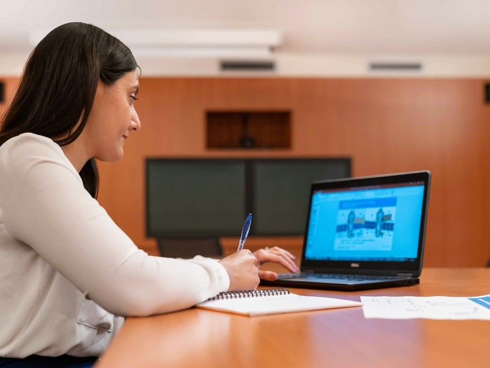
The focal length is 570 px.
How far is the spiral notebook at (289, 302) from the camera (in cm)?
94.6
